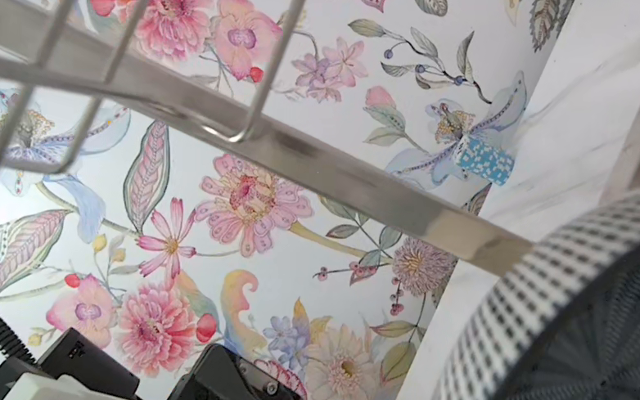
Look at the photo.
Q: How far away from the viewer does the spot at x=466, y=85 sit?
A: 29.5 in.
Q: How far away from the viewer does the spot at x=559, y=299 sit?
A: 2.6 in.
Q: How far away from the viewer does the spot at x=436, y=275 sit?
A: 31.6 in.
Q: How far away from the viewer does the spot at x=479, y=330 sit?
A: 3.1 in.
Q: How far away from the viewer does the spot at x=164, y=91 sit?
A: 5.4 in.
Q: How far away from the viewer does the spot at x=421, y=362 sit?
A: 27.9 in.
